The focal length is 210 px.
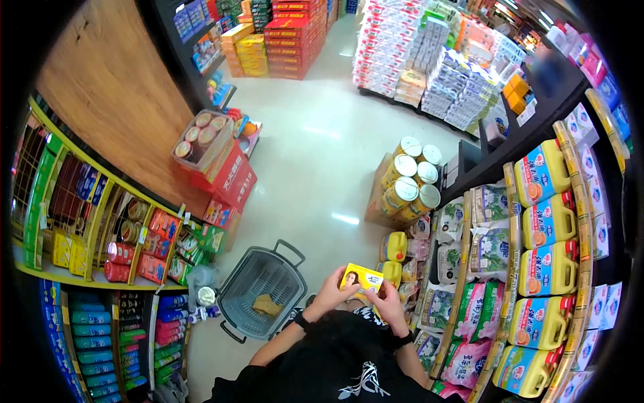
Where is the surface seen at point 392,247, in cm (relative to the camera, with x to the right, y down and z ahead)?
(43.3, 26.6, 125.0)

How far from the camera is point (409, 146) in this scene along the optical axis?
1.120m

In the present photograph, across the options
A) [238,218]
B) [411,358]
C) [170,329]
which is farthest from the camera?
[238,218]

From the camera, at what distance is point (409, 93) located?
5.366 feet

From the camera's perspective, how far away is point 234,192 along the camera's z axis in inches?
50.47

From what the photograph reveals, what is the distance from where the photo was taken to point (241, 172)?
1.301 m

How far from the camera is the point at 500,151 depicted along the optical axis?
1.986 feet

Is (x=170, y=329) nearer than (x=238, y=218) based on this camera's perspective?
Yes

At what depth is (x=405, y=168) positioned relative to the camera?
1.078m

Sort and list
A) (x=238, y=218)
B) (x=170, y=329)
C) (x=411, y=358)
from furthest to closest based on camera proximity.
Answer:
(x=238, y=218) > (x=170, y=329) > (x=411, y=358)

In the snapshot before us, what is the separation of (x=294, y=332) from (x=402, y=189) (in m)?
0.859

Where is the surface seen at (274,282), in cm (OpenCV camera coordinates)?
(-32.6, 49.8, 123.7)

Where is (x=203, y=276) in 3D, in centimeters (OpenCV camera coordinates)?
(-84.3, 49.0, 118.9)

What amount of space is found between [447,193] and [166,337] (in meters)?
1.973

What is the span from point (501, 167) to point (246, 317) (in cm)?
150.7

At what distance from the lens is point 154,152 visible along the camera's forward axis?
2.388ft

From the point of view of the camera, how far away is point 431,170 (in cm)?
110.6

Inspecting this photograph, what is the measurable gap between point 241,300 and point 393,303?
103.9 centimetres

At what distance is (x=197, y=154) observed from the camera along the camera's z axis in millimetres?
852

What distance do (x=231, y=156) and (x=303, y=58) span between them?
140.0cm

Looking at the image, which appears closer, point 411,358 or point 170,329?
point 411,358

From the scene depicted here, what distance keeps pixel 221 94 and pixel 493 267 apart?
1603 mm
